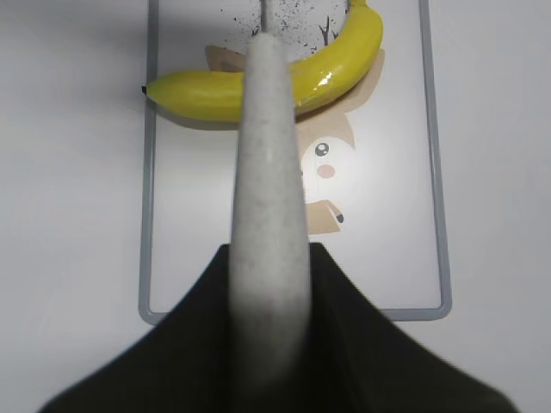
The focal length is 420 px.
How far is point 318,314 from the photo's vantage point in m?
0.091

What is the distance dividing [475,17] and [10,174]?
14.78 inches

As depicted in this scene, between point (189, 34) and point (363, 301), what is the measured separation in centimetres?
29.3

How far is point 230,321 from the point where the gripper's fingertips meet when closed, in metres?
0.032

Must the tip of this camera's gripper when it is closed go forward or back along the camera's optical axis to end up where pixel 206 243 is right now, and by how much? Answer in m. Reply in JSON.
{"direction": "forward", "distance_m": 0.184}

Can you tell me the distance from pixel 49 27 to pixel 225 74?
0.491 feet

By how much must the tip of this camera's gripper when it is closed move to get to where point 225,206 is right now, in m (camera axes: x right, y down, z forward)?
(-0.037, -0.014, 0.188)

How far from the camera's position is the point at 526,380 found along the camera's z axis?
0.301m

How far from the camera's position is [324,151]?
1.040 ft

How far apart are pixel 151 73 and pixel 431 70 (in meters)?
0.216

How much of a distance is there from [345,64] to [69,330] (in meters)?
0.269

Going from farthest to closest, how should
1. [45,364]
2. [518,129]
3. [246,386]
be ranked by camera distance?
[518,129] > [45,364] > [246,386]

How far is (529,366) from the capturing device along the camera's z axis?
0.992 feet

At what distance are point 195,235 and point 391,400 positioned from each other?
0.855 feet

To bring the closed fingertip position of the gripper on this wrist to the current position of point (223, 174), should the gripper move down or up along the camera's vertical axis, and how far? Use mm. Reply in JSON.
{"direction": "up", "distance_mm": 38}

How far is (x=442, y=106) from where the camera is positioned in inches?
12.89

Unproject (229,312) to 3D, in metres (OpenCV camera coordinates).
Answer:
(-0.010, 0.026, 0.090)

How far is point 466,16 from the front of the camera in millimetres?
338

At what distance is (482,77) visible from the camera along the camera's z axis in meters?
0.332

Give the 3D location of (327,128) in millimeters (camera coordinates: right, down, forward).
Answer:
(38, -47, 320)

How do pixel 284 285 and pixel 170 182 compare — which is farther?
pixel 170 182

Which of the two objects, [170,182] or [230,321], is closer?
[230,321]

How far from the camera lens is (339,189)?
1.029ft

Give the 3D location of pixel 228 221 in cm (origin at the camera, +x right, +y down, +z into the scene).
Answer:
(-3.5, 2.3, 30.8)

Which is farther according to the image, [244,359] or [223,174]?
[223,174]

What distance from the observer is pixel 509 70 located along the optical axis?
0.333 metres

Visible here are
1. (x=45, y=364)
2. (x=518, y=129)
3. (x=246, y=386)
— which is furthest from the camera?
(x=518, y=129)
